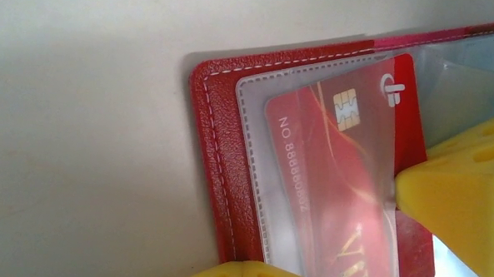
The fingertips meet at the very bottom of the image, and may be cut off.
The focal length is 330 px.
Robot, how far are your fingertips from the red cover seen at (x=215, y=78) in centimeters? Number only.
5.6
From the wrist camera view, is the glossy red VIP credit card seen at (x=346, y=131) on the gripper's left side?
nope
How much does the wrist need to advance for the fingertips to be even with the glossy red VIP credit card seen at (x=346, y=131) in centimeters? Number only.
1.5
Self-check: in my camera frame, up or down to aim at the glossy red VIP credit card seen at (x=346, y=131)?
up
